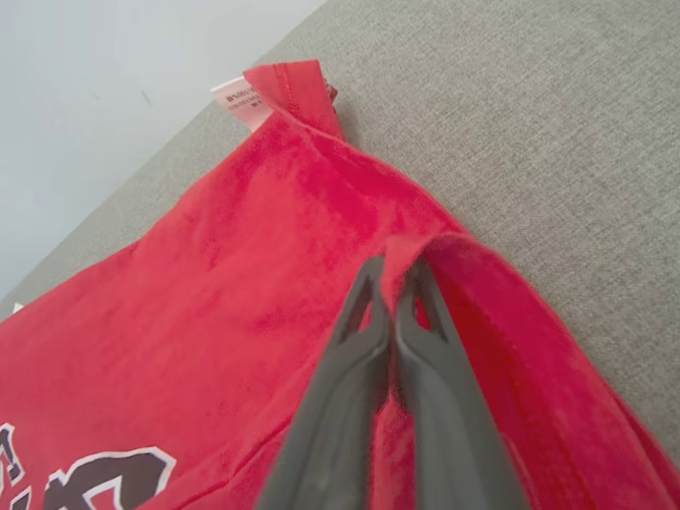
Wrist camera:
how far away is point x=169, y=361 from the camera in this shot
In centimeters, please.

19.4 cm

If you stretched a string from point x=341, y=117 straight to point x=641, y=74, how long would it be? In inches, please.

5.2 in

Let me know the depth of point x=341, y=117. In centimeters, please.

23.2 cm

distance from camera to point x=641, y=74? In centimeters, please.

13.9 cm

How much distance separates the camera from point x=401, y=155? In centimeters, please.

18.8 cm

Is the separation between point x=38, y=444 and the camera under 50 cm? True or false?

True

